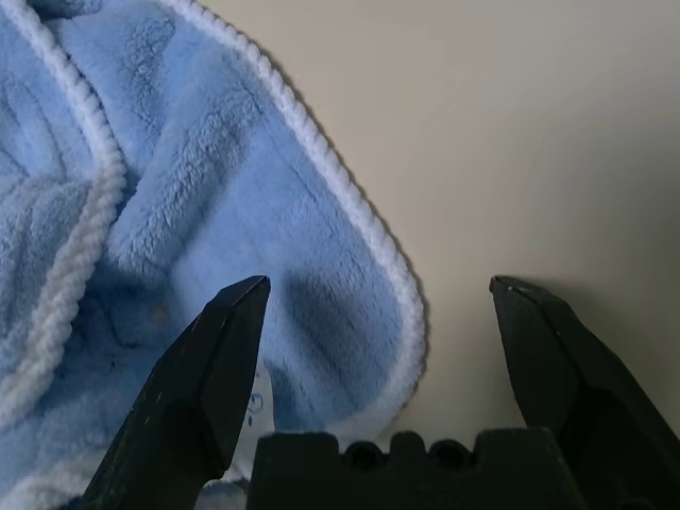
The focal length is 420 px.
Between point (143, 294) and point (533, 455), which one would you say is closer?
point (533, 455)

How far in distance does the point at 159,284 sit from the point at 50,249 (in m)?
0.03

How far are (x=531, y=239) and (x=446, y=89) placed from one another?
5.4 cm

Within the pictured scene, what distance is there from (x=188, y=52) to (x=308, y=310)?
10.5 cm

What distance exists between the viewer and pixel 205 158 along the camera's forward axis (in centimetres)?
14.0

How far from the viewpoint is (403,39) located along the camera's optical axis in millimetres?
137

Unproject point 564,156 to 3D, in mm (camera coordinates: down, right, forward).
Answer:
(-29, 67, 120)

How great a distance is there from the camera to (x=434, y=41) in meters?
0.13

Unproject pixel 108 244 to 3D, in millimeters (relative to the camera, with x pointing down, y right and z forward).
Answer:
(-4, -74, 136)

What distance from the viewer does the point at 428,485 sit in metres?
0.06

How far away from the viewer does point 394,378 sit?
5.12 inches

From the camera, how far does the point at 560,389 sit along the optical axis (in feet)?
0.27

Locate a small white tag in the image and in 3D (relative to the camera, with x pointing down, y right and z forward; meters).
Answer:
(256,408), at (0.046, -0.024, 0.126)

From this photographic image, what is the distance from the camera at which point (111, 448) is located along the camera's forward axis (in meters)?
0.07

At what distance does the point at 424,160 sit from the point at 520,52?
0.137ft

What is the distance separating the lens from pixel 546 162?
121 millimetres
